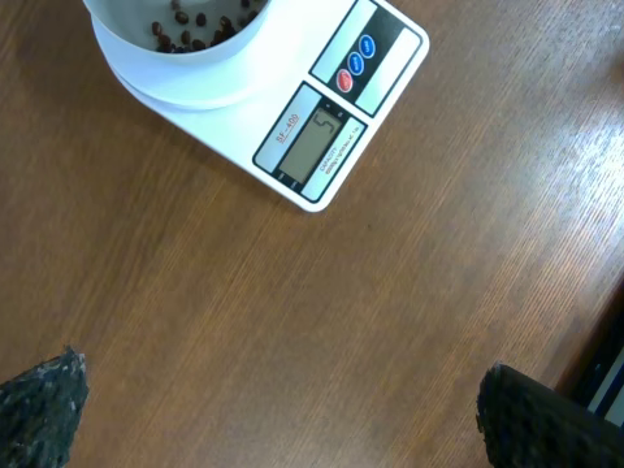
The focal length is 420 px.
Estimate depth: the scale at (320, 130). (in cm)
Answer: 29.7 cm
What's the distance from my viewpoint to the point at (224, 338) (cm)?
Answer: 31.2 cm
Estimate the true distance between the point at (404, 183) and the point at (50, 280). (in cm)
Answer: 27.7 cm
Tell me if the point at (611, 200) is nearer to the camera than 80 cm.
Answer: Yes
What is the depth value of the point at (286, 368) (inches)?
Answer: 12.3 in
